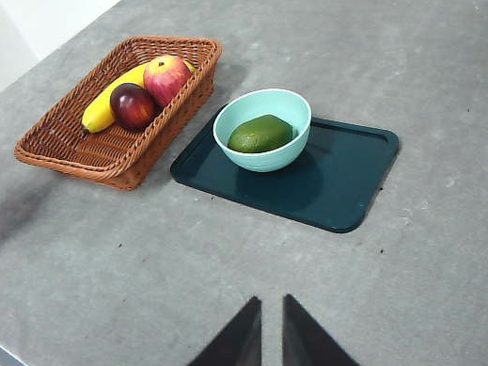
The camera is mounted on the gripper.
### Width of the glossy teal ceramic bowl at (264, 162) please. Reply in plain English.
Approximately 11.7cm.

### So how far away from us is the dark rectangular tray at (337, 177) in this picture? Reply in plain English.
That's 50.3cm.

